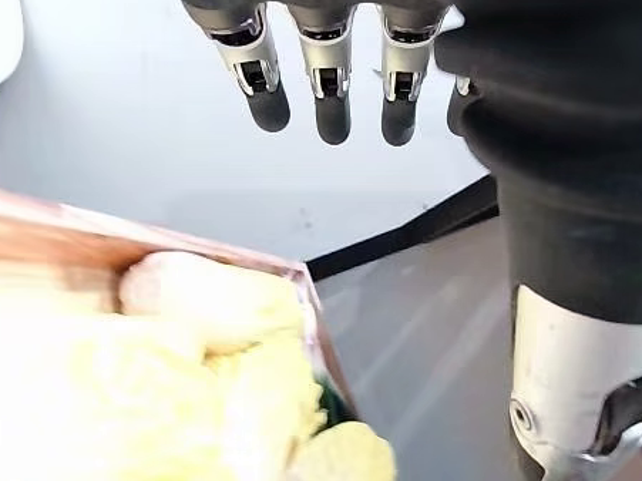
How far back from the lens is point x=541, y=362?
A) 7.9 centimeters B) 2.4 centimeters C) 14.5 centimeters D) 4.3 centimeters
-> A)
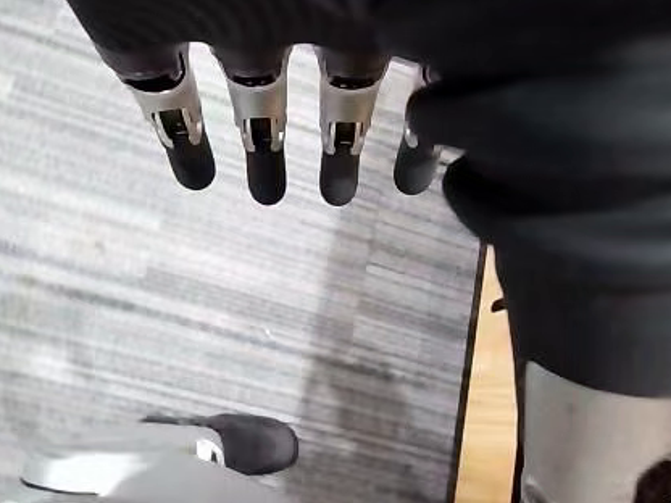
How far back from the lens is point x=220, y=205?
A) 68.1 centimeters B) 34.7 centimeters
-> A)
